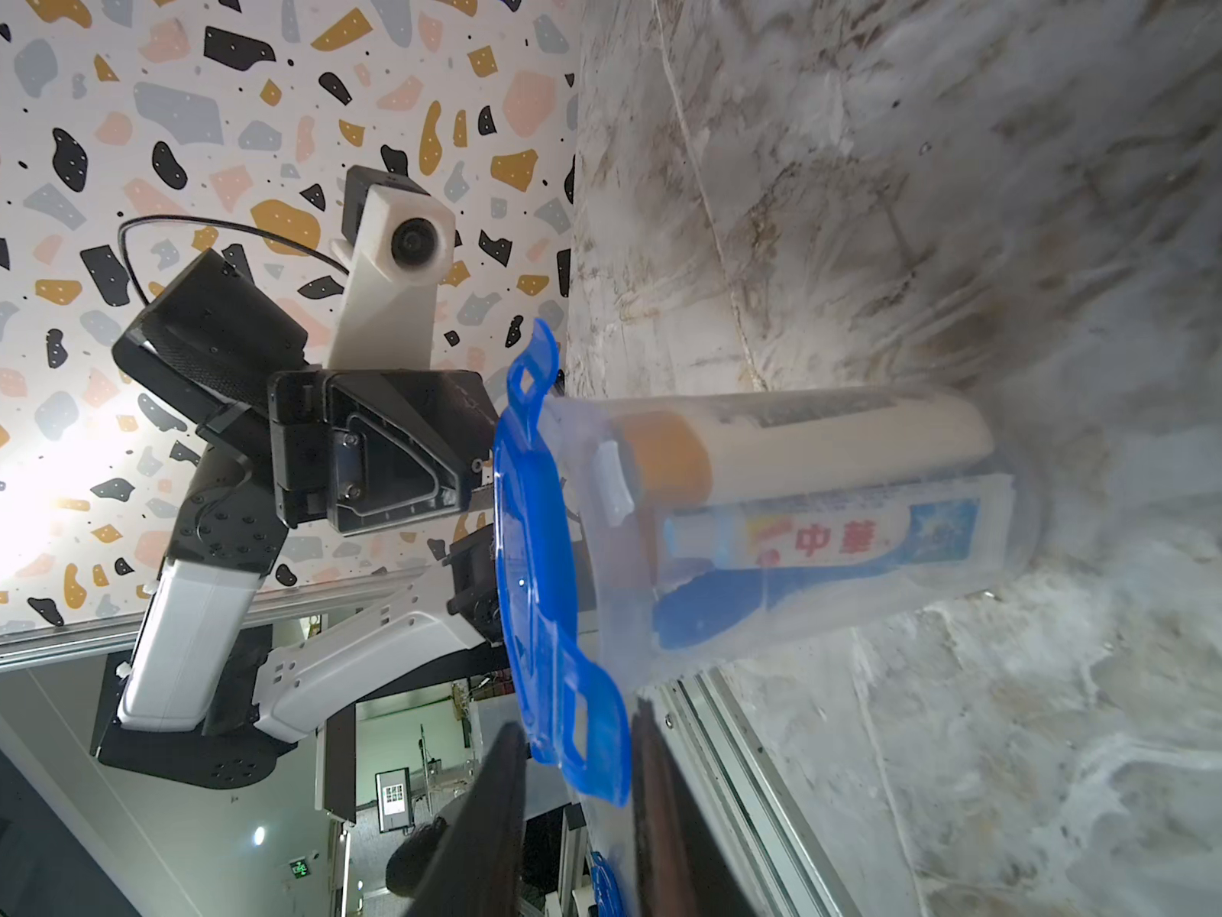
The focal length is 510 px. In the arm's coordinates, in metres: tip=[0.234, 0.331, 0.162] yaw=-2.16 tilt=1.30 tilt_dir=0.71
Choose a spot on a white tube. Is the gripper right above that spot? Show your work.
White tube: at (847, 540)
Spot straight below the gripper: (586, 747)
Offset right in the image ≈ -0.031 m, ignoring height (the point only appears right of the landing spot because of the viewpoint)
Offset up in the image ≈ 0.019 m
Image right, in the arm's axes = (cos(yaw), sin(yaw)) = (cos(-2.16), sin(-2.16)) = (-0.556, -0.831)
Image up, in the arm's axes = (-sin(yaw), cos(yaw)) = (0.831, -0.556)
Move = offset right × image right + offset up × image up = -0.031 × (-0.556, -0.831) + 0.019 × (0.831, -0.556) = (0.033, 0.015) m
Target = tip + move = (0.234, 0.331) + (0.033, 0.015) = (0.267, 0.346) m
Length of the move = √(0.033² + 0.015²) = 0.036 m
Lined up (within 0.02 m)? 0.036 ≥ 0.02, so no
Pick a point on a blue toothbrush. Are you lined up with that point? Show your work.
Blue toothbrush: at (711, 612)
Spot straight below the gripper: (586, 747)
Offset right in the image ≈ -0.026 m, ignoring height (the point only appears right of the landing spot because of the viewpoint)
Offset up in the image ≈ 0.007 m
Image right, in the arm's axes = (cos(yaw), sin(yaw)) = (cos(-2.16), sin(-2.16)) = (-0.556, -0.831)
Image up, in the arm's axes = (-sin(yaw), cos(yaw)) = (0.831, -0.556)
Move = offset right × image right + offset up × image up = -0.026 × (-0.556, -0.831) + 0.007 × (0.831, -0.556) = (0.020, 0.018) m
Target = tip + move = (0.234, 0.331) + (0.020, 0.018) = (0.254, 0.349) m
Length of the move = √(0.020² + 0.018²) = 0.027 m
Lined up (within 0.02 m)? 0.027 ≥ 0.02, so no
